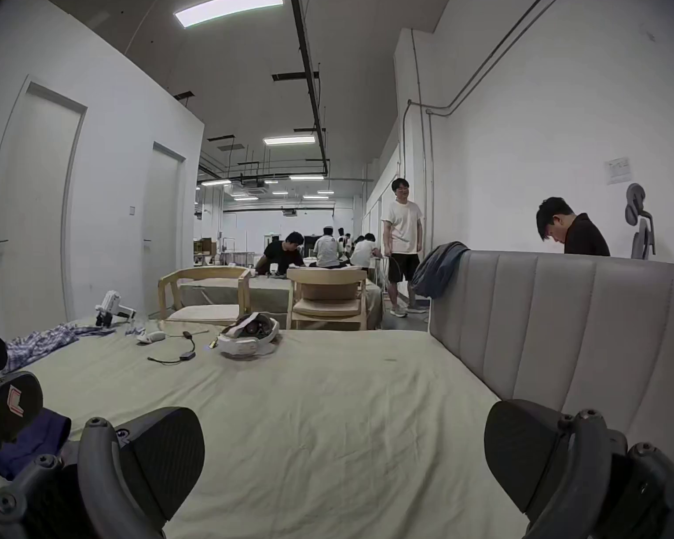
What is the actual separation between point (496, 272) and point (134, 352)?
47.89 inches

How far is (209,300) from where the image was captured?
213.8 centimetres

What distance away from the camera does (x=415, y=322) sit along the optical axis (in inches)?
117.55

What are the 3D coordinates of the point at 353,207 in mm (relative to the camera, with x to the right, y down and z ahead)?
(505, -1868, 7410)

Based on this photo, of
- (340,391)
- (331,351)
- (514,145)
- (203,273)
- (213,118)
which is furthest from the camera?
(213,118)

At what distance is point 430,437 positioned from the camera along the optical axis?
1.312 feet

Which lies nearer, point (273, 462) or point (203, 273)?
point (273, 462)

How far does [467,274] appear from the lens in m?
0.746

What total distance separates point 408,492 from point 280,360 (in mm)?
581

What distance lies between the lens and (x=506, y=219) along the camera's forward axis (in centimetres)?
226.8

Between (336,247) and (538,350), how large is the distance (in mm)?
4780

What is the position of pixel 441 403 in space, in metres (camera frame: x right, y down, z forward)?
(0.256, 0.326, 0.518)

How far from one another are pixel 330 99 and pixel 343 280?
6.154m

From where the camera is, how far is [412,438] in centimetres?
40.6

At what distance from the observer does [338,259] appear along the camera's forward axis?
16.766 feet

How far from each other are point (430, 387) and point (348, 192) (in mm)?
7308

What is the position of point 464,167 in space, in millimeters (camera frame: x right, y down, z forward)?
(1829, -1495, 3135)

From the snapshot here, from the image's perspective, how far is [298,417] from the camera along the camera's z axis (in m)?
0.476

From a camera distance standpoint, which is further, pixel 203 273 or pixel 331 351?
pixel 203 273

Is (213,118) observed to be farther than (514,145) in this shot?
Yes

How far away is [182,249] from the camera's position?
3.482 m

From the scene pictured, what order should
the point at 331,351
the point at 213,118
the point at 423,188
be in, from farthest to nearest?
1. the point at 213,118
2. the point at 423,188
3. the point at 331,351

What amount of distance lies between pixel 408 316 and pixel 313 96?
13.674 feet
